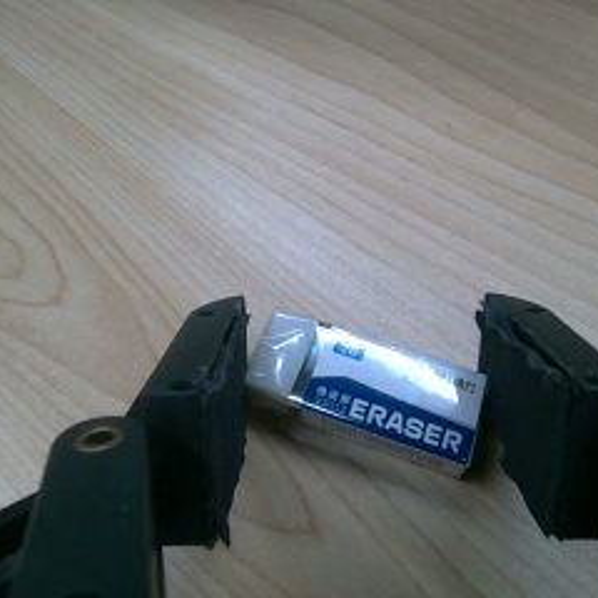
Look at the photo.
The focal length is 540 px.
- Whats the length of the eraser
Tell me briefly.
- Looks like 36 mm.
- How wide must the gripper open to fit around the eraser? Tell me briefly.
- Roughly 15 mm.
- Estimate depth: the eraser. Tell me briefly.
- About 82 mm from the camera.
